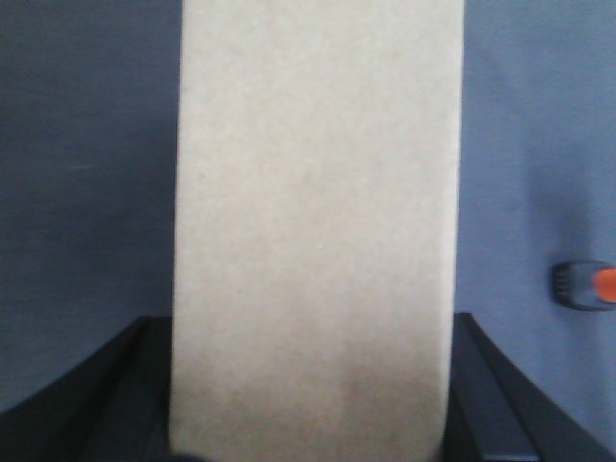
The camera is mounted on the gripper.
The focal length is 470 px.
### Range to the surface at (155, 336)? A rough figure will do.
~91 mm.

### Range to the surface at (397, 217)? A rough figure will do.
~69 mm.

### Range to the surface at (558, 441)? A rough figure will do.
~62 mm.

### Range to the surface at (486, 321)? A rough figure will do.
~392 mm.

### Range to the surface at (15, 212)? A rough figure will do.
~265 mm.

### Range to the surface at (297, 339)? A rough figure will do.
~68 mm.

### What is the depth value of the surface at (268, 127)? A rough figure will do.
~68 mm.

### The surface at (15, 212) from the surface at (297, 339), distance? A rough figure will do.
~251 mm.

